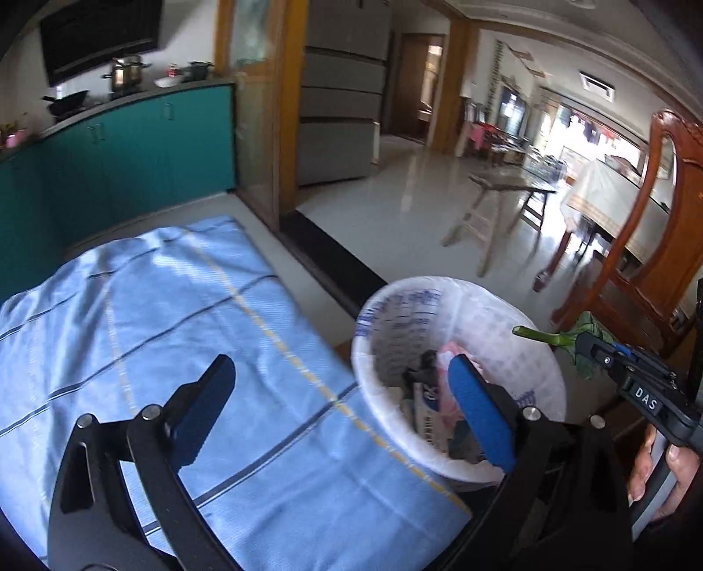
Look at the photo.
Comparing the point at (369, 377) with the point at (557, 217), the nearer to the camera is the point at (369, 377).
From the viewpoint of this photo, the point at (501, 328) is 0.35 m away.
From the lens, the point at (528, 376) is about 0.29 m away.
